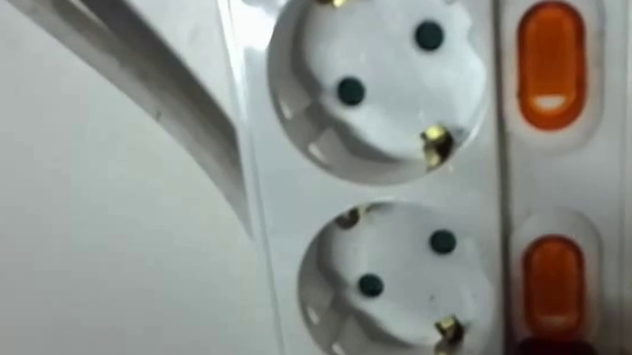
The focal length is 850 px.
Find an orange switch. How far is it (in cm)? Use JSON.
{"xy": [555, 286], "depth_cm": 16.5}
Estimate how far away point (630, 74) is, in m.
0.15
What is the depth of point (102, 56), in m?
0.18
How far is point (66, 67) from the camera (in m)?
0.20
